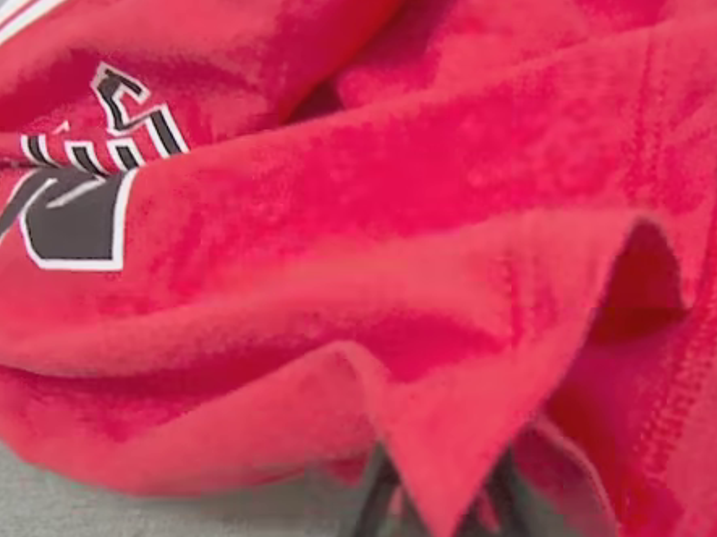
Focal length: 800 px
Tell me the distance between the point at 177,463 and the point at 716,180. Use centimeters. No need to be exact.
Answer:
13 cm
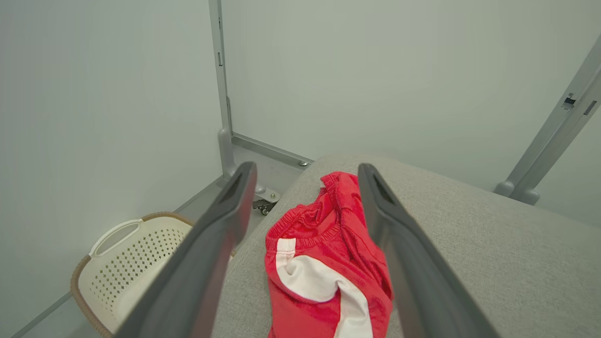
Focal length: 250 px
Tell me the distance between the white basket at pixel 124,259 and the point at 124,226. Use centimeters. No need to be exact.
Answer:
7 cm
